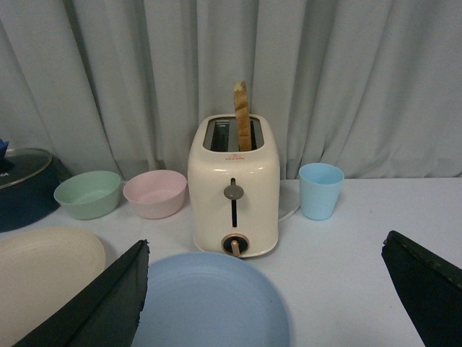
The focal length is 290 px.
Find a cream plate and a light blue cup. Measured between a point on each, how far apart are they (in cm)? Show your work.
Cream plate: at (48, 264), depth ≈ 43.4 cm
Light blue cup: at (320, 202), depth ≈ 48.5 cm
Offset in the image plane ≈ 43.8 cm
Depth offset = 48.5 − 43.4 = 5.1 cm
Total distance = √(offset in the image plane² + depth offset²) = √(43.8² + 5.1²) = 44.1 cm
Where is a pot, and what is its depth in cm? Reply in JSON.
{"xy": [29, 181], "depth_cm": 49.3}
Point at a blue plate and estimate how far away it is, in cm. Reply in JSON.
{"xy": [209, 299], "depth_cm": 37.0}
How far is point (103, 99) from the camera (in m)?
0.530
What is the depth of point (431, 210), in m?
0.528
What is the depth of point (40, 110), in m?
0.529
